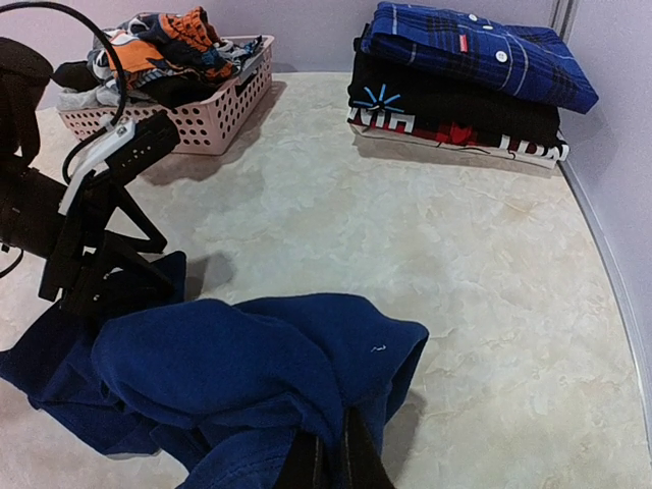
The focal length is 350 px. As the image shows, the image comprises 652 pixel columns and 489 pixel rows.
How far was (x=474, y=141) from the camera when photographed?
1.194ft

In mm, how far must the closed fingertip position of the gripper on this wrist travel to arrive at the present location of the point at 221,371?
38

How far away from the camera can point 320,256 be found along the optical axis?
0.310 metres

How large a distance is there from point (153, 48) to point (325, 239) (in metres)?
0.276

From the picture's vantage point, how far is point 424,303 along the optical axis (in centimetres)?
27.6

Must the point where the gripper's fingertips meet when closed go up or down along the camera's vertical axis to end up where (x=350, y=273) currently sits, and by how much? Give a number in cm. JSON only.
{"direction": "up", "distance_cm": 2.7}

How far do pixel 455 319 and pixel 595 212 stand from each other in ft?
1.003

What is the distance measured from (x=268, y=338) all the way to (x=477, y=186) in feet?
1.068

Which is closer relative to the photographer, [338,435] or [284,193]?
[338,435]

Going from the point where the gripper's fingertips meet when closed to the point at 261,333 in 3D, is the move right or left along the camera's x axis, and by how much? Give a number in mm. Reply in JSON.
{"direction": "left", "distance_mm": 22}

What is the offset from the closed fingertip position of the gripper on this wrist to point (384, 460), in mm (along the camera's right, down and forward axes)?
(38, 96, 110)

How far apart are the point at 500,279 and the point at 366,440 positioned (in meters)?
0.260

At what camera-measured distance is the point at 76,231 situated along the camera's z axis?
180 millimetres

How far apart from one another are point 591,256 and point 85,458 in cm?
51.0

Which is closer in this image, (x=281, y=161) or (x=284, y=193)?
(x=284, y=193)

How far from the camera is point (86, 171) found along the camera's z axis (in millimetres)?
185

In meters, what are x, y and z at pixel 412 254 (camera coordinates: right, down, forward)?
(0.076, 0.010, 0.307)

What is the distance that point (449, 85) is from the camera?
32.8 centimetres

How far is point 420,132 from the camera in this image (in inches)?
14.67

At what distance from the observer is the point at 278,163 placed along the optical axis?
388 mm

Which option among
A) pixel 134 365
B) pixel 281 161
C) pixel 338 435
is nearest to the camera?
pixel 338 435

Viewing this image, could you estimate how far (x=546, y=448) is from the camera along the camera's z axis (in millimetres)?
193

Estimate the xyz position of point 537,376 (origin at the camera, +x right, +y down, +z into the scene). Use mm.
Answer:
(168, 107, 229)

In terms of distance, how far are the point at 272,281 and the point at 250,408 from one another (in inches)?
7.82

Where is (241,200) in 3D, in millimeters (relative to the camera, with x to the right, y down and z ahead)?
(-90, -45, 356)

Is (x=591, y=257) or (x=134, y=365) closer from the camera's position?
(x=134, y=365)

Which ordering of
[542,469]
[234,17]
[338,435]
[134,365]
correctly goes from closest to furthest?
[338,435], [134,365], [542,469], [234,17]
